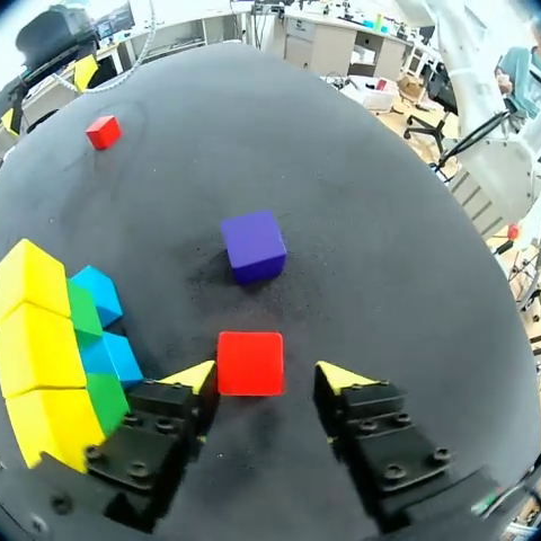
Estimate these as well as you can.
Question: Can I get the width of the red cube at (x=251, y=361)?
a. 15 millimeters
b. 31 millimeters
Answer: b.

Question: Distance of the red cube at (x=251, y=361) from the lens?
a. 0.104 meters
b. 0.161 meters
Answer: a.

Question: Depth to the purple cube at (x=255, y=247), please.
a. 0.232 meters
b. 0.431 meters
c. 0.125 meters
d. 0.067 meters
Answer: c.

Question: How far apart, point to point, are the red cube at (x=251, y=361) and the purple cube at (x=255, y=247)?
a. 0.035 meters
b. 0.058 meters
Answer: b.

